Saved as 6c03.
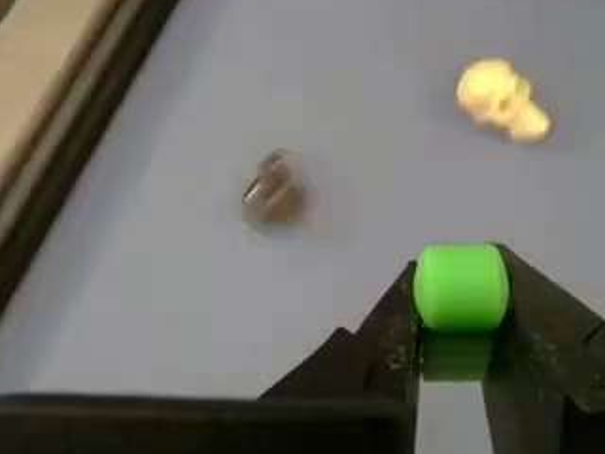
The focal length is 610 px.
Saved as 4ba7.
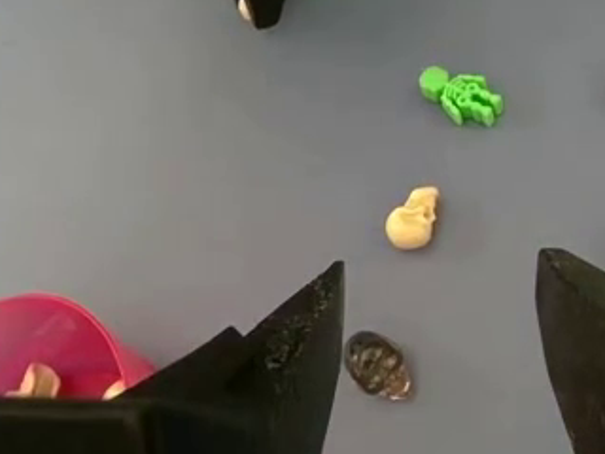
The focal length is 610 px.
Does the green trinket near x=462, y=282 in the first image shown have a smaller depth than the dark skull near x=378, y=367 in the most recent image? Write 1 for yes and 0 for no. 1
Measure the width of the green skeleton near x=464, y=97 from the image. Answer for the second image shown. 19 mm
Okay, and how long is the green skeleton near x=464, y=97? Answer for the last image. 32 mm
